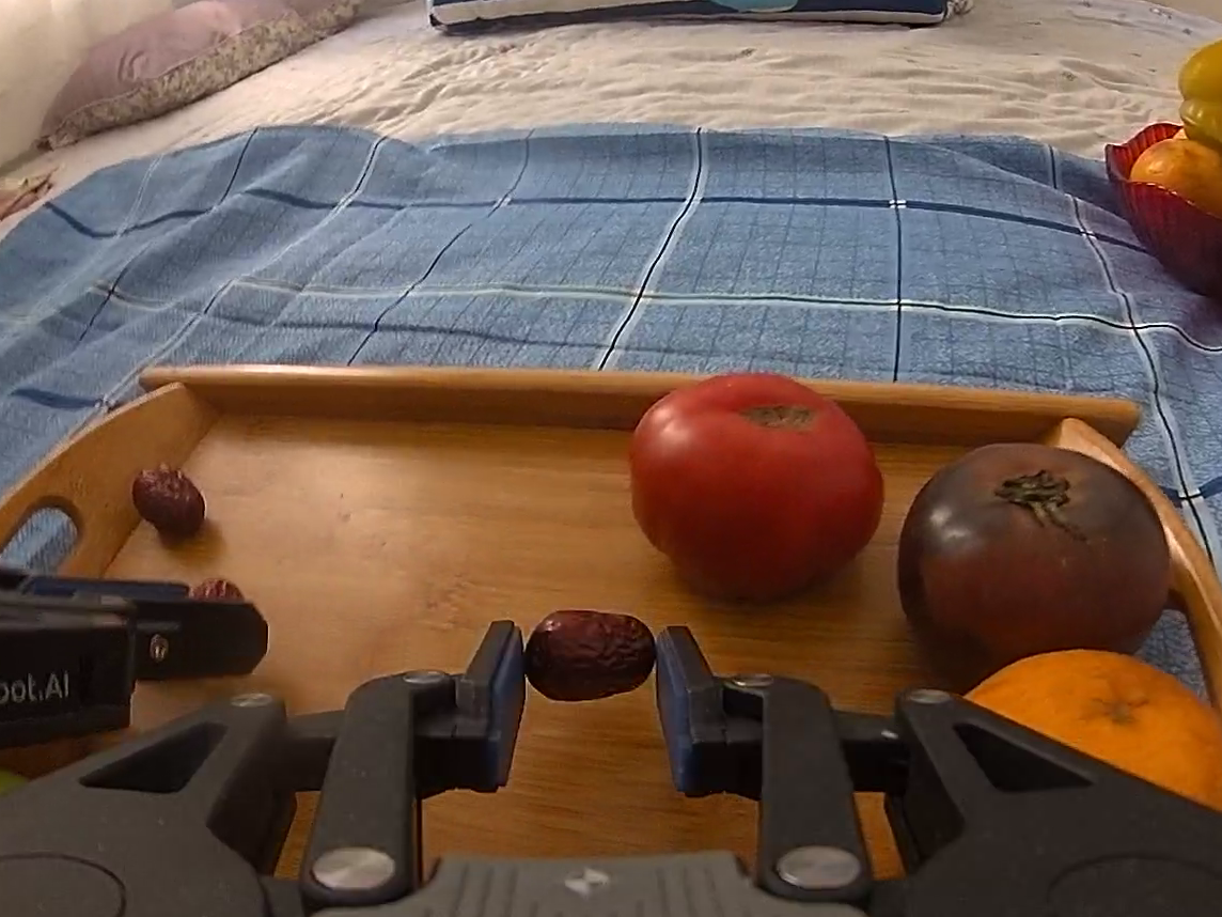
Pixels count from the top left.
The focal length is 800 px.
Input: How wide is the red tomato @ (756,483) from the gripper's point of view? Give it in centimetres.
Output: ~6.0 cm
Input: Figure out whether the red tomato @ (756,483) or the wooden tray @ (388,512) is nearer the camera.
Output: the red tomato
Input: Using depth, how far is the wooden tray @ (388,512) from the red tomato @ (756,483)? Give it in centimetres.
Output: ~11.6 cm
